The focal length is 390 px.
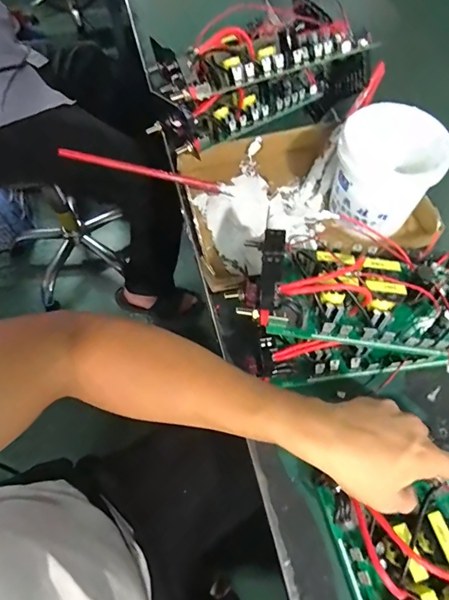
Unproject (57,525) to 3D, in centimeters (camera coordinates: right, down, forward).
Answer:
(-16.4, 22.2, 38.6)

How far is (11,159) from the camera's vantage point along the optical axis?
0.888m

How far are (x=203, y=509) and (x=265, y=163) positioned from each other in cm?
51.6

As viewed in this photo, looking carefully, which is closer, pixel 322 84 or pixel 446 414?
pixel 446 414

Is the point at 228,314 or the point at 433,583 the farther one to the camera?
the point at 228,314

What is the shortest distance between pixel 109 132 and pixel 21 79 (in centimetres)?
19.0

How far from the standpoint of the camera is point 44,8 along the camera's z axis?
2065 mm

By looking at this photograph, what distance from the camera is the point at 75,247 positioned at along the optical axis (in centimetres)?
129.8

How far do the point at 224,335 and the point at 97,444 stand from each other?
305mm

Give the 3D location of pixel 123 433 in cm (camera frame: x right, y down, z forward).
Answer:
(-16.1, 21.3, 62.5)

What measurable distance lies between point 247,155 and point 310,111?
0.165 m

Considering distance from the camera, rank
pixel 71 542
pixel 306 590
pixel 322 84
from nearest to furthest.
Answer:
1. pixel 306 590
2. pixel 71 542
3. pixel 322 84

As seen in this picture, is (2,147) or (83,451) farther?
(2,147)

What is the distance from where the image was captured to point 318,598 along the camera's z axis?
0.339 m

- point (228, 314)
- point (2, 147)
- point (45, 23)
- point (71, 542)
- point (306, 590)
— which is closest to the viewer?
point (306, 590)

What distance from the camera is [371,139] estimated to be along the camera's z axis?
45.1 cm

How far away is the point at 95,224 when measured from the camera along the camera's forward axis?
1.308 m

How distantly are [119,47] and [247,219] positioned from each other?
160.9 centimetres

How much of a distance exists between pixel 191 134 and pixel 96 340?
1.150 feet

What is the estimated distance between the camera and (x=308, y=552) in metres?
0.354

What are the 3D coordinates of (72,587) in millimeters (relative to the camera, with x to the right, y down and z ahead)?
(-128, 241, 328)

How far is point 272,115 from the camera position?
579 millimetres

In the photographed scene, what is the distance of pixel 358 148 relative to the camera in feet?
1.488
